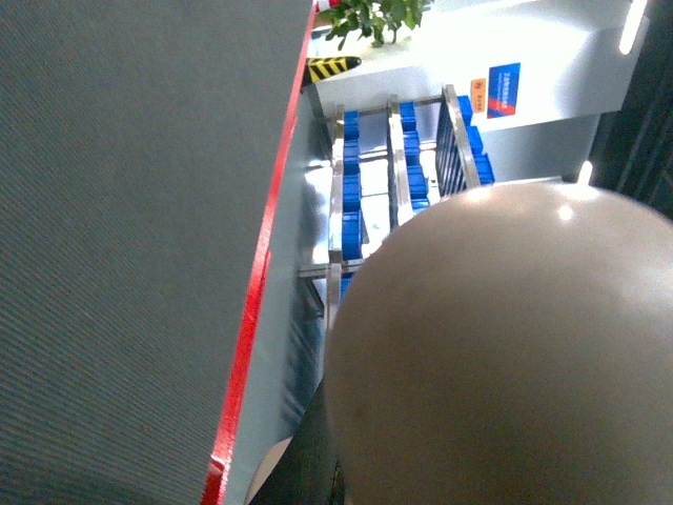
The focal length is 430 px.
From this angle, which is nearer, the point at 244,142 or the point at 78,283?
the point at 78,283

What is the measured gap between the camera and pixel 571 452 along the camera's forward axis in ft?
0.196

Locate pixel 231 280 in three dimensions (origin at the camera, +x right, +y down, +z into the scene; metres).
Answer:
(-0.094, 0.015, 0.345)

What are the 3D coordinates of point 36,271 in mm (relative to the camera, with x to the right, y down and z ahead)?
(-128, 4, 172)

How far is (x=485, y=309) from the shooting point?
6.7 centimetres

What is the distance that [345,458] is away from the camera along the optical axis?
0.249 ft

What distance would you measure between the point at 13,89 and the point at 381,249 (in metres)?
0.183

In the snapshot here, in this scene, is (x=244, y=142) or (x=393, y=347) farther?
(x=244, y=142)

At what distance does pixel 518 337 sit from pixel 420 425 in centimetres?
2.1

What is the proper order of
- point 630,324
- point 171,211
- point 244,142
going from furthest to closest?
1. point 244,142
2. point 171,211
3. point 630,324

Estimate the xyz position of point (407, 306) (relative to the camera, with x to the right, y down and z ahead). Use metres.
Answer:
(0.010, 0.008, 0.072)

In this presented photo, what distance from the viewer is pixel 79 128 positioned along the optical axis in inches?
8.05

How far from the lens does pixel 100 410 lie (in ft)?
0.640

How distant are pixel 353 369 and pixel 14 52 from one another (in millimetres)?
204

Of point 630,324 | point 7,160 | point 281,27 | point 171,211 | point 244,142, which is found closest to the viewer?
point 630,324

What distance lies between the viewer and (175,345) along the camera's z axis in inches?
10.06

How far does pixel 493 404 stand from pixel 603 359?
0.017 metres

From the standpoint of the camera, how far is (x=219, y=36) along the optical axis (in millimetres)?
390

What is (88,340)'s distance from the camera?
19.3 centimetres

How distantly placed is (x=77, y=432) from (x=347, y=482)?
0.161 m

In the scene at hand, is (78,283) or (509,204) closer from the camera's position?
(509,204)

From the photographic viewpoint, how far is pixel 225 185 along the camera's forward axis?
36.2 centimetres
